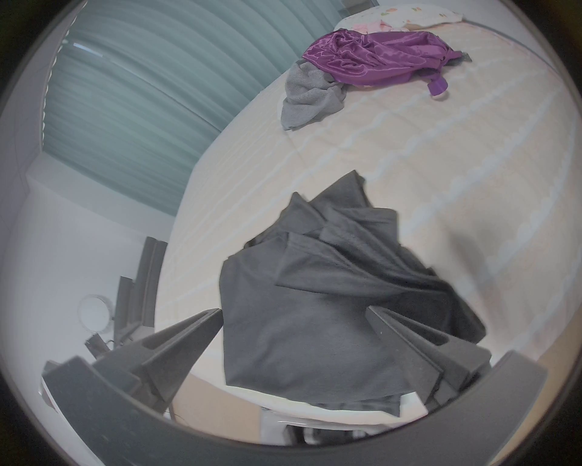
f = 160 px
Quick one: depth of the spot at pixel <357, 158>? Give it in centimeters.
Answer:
19.2 cm
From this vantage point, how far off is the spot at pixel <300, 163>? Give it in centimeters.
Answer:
26.3 cm
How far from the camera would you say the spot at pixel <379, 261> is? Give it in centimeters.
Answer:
12.7 cm
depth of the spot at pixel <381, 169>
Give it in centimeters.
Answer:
16.5 cm
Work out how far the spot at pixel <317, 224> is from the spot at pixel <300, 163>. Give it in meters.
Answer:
0.139 m
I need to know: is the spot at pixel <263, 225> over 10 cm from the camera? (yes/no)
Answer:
Yes
